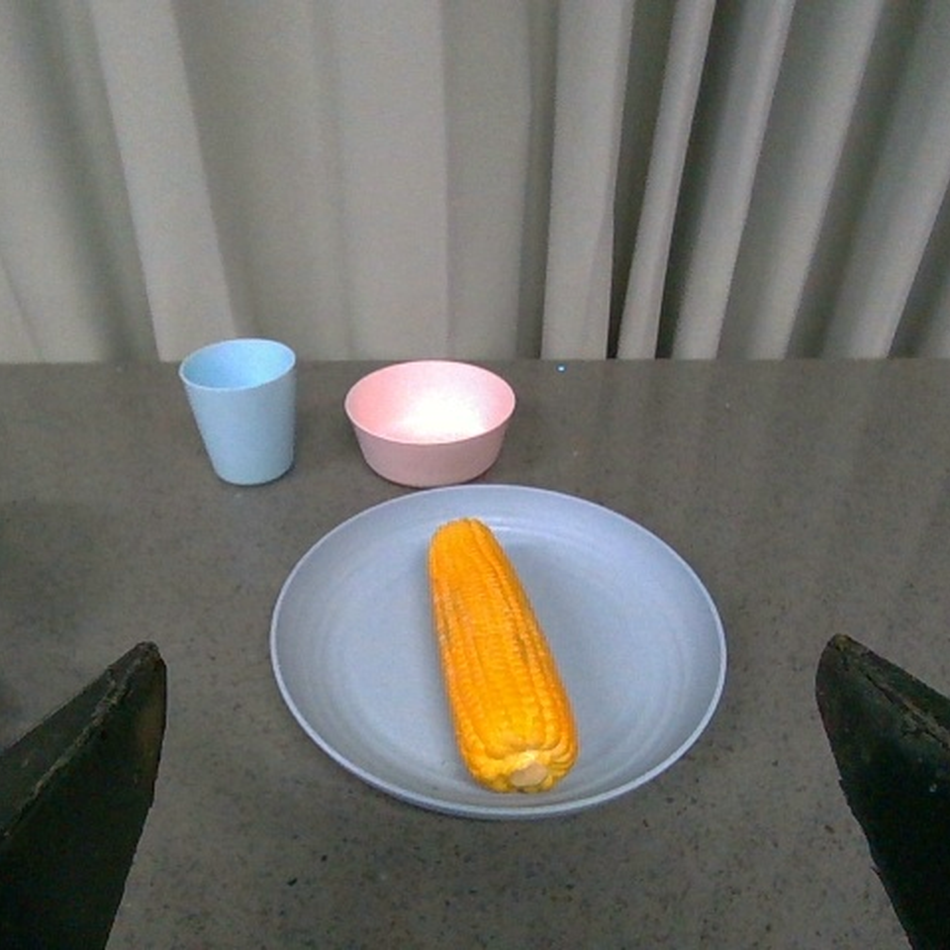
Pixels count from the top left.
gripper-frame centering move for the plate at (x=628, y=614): right: 10.0 cm, down: 20.1 cm
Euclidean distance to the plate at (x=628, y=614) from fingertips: 33.9 cm
